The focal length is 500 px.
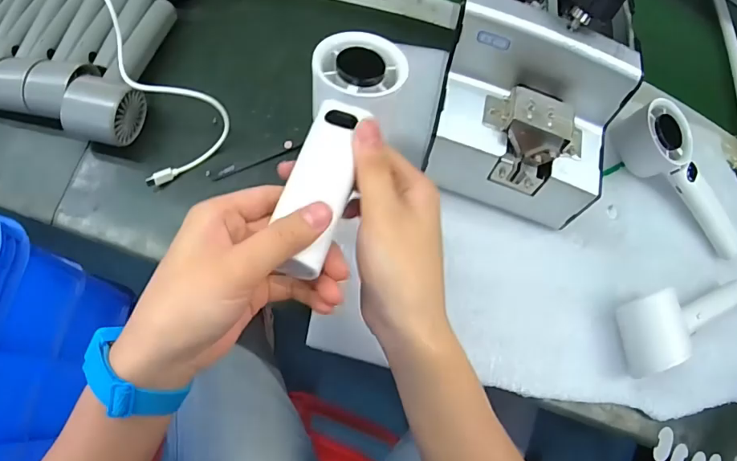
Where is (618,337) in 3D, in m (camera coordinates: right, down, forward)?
(0.212, 0.077, 0.365)

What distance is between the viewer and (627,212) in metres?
0.404

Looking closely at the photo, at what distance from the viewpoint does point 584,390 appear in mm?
353

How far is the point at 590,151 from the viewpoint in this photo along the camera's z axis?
326 millimetres

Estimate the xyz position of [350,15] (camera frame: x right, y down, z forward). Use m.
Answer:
(-0.006, -0.208, 0.451)

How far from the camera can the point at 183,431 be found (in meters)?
0.482

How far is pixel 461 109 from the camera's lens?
1.081ft

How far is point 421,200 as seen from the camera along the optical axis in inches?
10.75

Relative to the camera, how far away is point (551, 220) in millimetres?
379

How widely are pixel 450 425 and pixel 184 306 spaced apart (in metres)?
0.164

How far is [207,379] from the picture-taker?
509 mm

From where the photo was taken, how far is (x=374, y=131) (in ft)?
0.892

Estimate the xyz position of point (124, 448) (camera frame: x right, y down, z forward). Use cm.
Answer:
(-12.6, 11.7, 22.3)

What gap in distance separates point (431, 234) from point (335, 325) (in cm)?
11.8

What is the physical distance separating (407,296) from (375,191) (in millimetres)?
57
